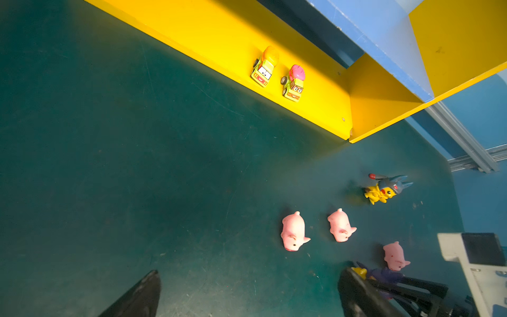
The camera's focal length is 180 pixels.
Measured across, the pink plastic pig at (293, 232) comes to 3 cm.
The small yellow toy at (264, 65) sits 27 cm from the camera.
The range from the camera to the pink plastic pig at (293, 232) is 23 cm.
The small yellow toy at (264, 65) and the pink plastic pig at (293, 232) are 23 cm apart.
